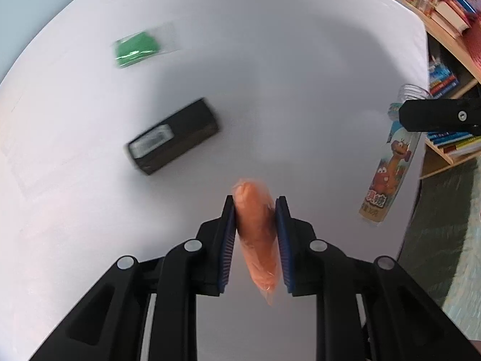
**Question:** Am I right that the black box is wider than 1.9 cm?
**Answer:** Yes.

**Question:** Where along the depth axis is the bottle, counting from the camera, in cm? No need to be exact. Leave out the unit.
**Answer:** 13

